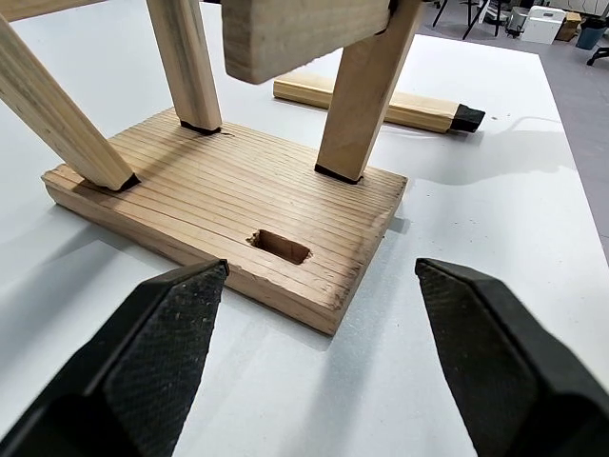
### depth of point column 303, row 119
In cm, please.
around 31.2 centimeters

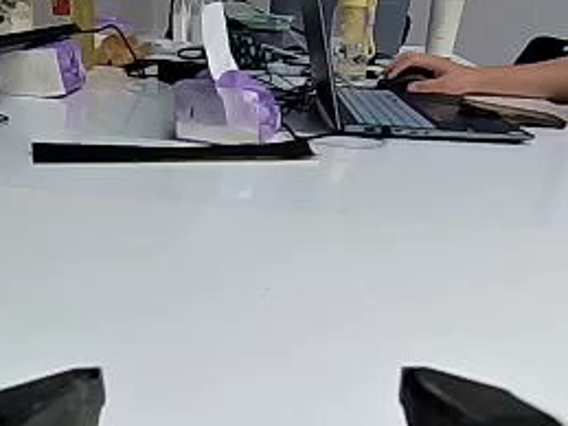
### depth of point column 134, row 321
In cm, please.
around 33.6 centimeters

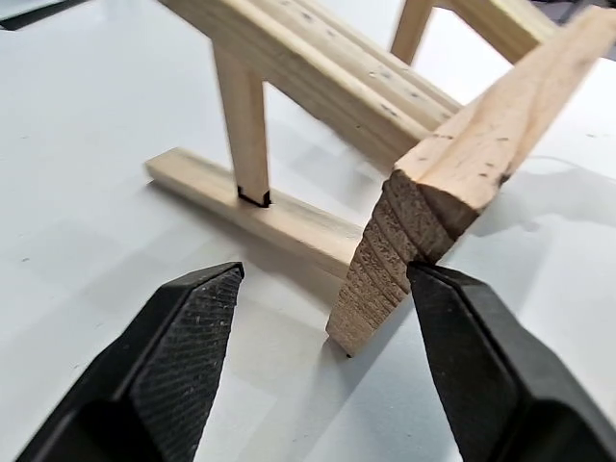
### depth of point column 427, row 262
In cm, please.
around 8.8 centimeters

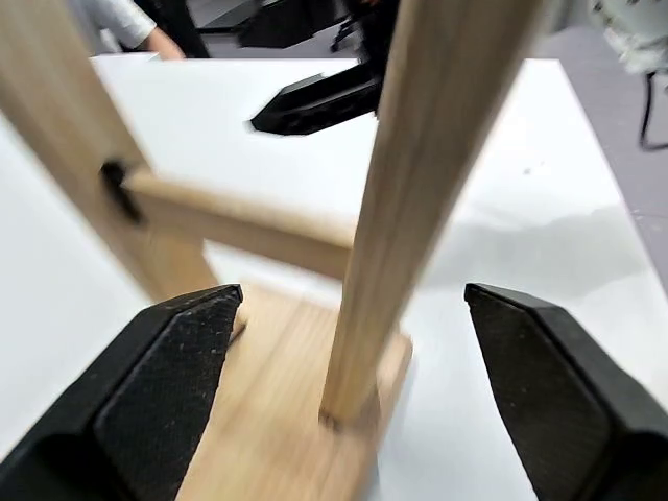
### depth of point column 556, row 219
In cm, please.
around 28.7 centimeters

